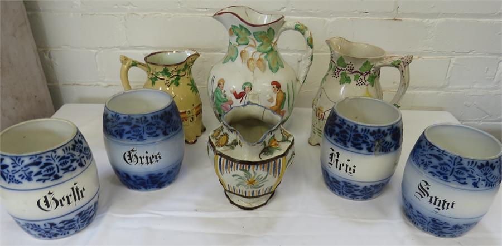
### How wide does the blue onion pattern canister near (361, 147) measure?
Roughly 11.9 cm

